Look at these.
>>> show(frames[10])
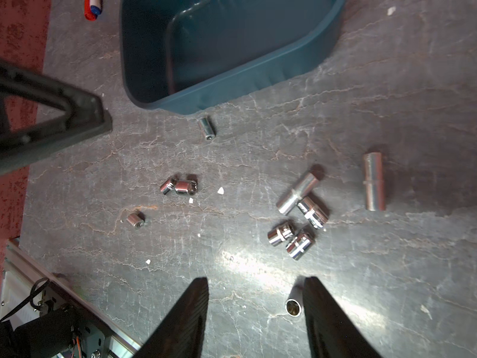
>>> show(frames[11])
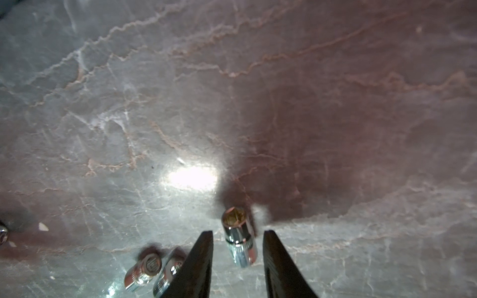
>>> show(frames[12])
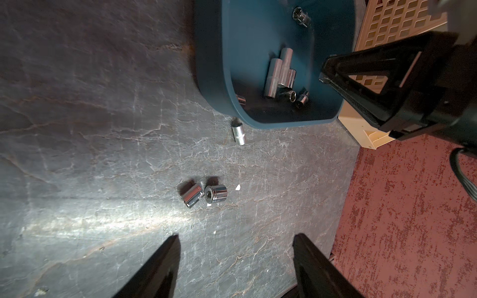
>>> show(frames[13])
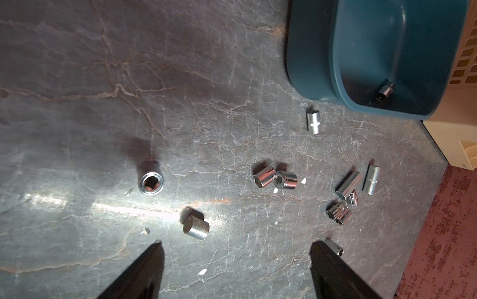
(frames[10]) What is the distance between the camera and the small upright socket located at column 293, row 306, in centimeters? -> approx. 19.3 cm
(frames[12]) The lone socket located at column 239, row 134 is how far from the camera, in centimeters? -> approx. 20.8 cm
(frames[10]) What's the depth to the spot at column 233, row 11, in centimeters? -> approx. 24.7 cm
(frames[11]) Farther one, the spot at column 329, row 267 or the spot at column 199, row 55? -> the spot at column 329, row 267
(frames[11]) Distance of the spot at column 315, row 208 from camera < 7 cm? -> no
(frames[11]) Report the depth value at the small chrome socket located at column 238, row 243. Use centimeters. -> approx. 9.3 cm
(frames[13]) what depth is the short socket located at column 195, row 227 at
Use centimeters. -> approx. 16.4 cm
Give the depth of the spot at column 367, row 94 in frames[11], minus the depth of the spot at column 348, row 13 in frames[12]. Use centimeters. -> -16.5 cm
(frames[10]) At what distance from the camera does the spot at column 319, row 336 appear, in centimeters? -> approx. 8.2 cm
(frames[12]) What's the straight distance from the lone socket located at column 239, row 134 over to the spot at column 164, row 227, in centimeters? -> approx. 12.7 cm
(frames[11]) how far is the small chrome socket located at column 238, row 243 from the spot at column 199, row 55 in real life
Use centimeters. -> approx. 9.2 cm
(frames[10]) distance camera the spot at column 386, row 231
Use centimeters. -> approx. 17.4 cm
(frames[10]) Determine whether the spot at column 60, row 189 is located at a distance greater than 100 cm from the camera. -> no
